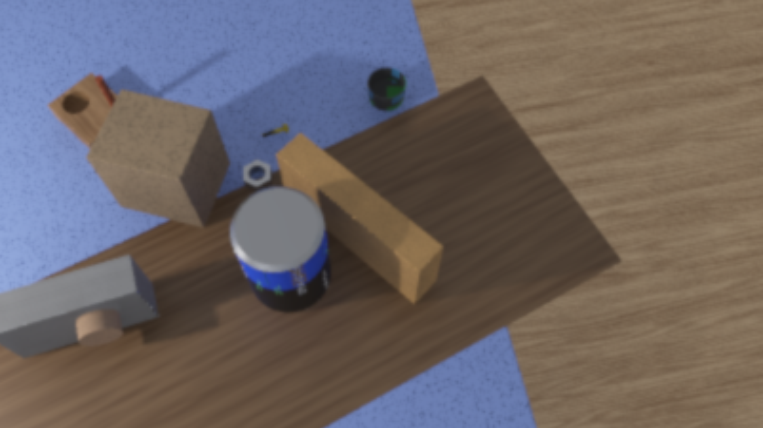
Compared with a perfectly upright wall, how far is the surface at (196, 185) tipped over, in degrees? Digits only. 0
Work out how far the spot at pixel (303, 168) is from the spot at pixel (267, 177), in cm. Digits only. 8.4
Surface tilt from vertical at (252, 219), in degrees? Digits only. 90
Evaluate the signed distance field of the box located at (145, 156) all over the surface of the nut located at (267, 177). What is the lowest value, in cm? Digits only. 1.9
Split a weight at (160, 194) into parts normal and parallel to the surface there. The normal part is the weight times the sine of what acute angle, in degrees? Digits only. 0
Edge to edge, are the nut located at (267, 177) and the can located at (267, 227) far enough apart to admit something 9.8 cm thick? No
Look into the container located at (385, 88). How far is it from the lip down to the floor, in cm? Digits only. 1.8
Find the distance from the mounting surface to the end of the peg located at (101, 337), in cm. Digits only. 1.7
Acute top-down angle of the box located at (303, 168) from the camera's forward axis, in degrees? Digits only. 49
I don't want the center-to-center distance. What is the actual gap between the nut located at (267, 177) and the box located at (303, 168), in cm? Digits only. 1.8
